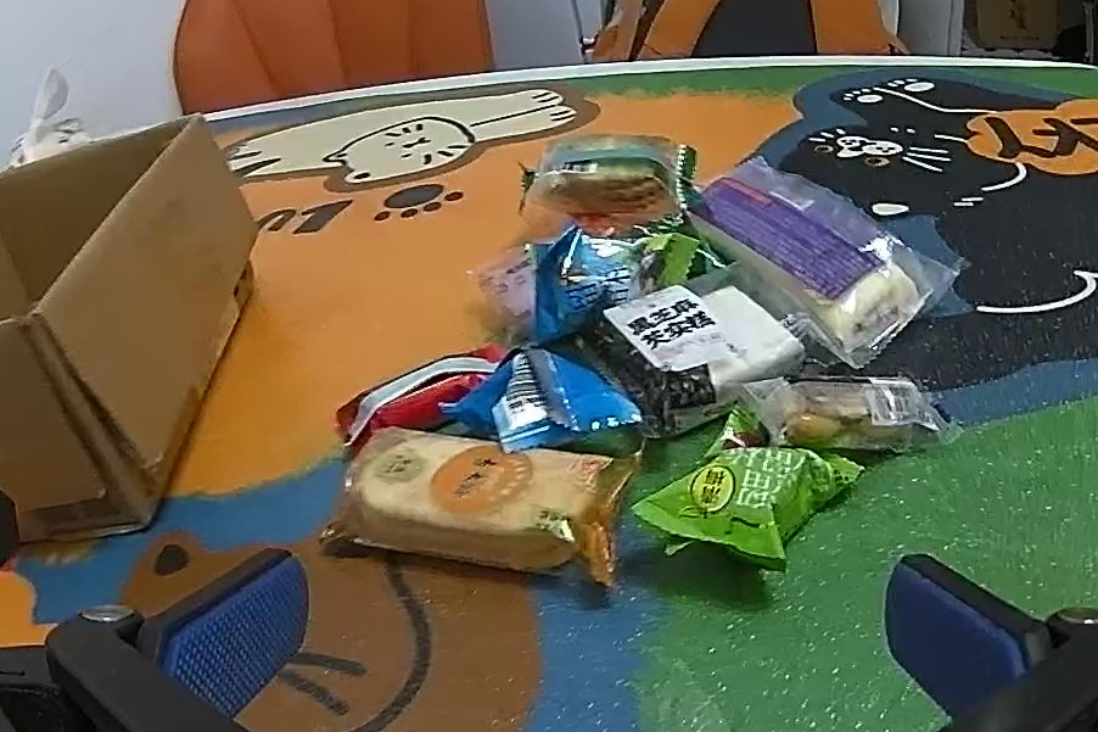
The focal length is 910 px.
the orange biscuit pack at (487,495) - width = 3.9 centimetres
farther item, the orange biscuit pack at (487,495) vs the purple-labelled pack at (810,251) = the purple-labelled pack
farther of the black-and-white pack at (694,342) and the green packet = the black-and-white pack
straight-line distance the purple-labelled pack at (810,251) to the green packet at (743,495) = 13.2 centimetres
